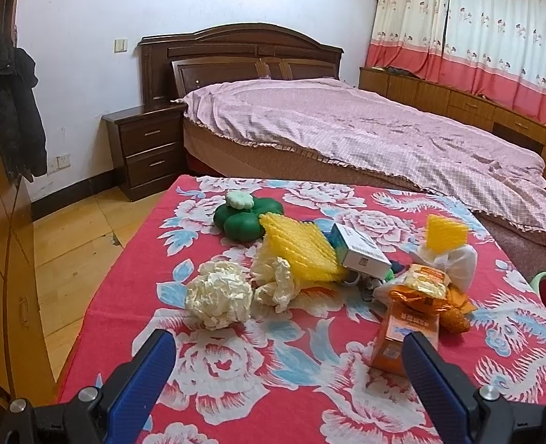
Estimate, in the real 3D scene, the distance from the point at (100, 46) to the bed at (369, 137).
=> Estimated: 1.65 m.
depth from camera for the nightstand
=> 1.53 m, roughly.
